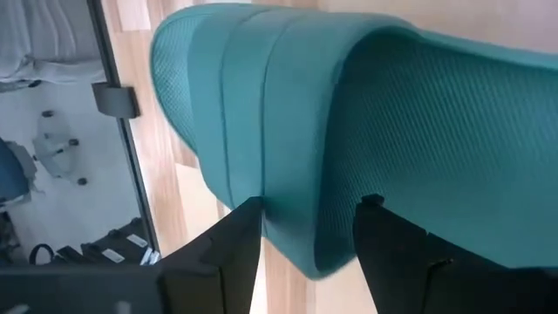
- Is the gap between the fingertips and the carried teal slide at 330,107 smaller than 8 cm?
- yes
